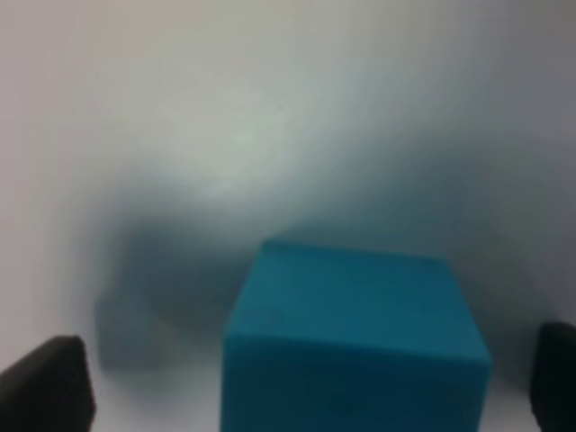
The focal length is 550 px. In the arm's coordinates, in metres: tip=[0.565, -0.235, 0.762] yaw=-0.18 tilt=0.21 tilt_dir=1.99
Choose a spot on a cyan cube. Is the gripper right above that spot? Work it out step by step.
Cyan cube: pixel (351, 324)
Going straight down, the gripper lands at: (301, 353)
Error right in the image ~ 0.010 m
Error up in the image ~ 0.017 m
Image right, in the arm's axes = (cos(yaw), sin(yaw)) = (cos(-0.18), sin(-0.18)) = (0.984, -0.179)
Image up, in the arm's axes = (-sin(yaw), cos(yaw)) = (0.179, 0.984)
Move = error right * image right + error up * image up = 0.010 * (0.984, -0.179) + 0.017 * (0.179, 0.984) = (0.013, 0.015) m
Goal = tip + move = (0.565, -0.235) + (0.013, 0.015) = (0.578, -0.220) m
Length of the move = sqrt(0.013**2 + 0.015**2) = 0.01985 m
Lined up (within 0.02 m)? 0.01985 < 0.02, so yes
